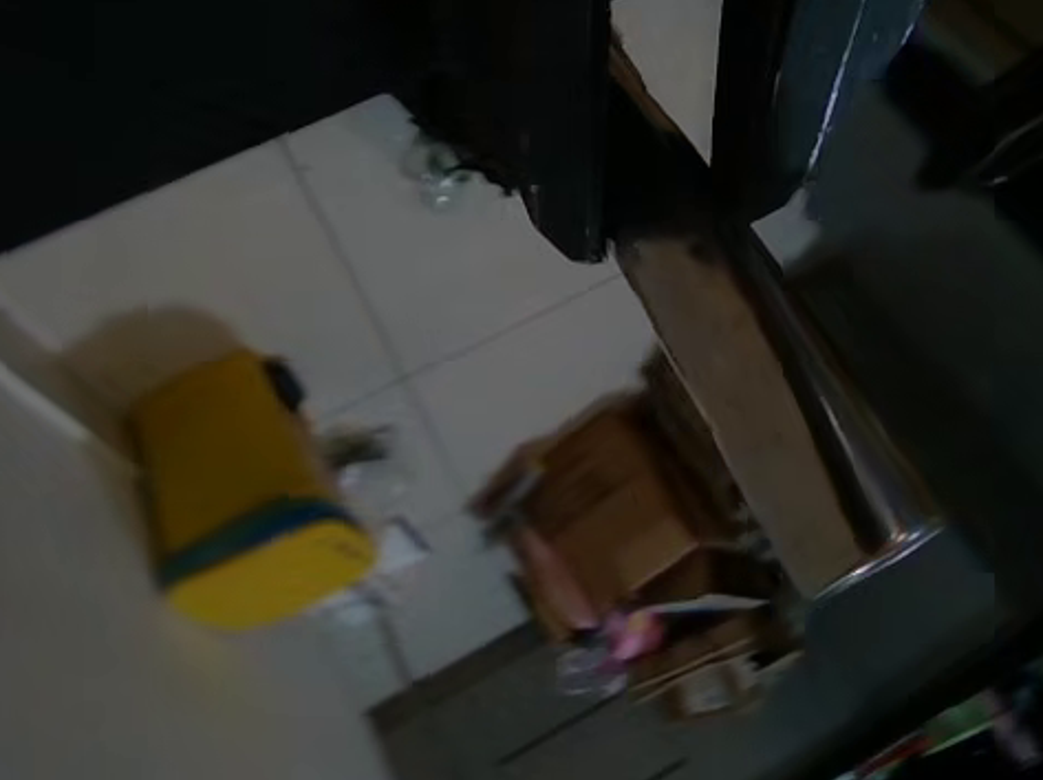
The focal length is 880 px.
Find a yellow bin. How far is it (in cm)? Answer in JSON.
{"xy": [254, 536], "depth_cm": 90.7}
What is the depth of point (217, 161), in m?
0.837
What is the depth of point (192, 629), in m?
0.953
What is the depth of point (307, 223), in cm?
95.2
